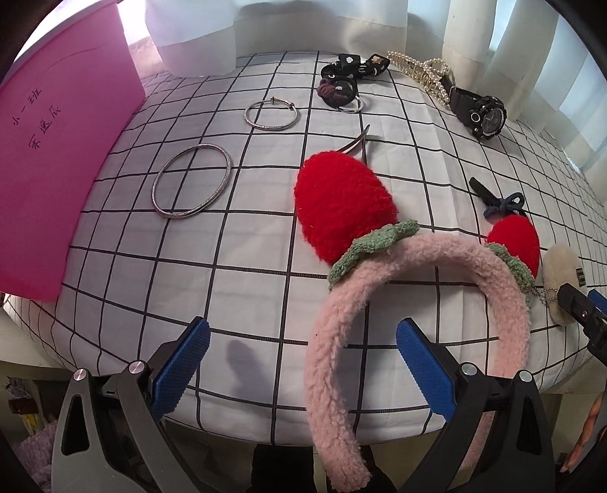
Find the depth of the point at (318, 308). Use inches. The depth is 5.1 in.
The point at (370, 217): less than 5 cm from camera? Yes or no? No
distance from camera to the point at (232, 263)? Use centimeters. It's about 14.0 cm away.
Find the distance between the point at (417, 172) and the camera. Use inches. The point at (417, 172) sits about 6.3 in away.
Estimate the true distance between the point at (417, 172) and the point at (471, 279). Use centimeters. 9.1 cm or so.
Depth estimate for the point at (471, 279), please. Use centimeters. Maybe 13.0 cm.
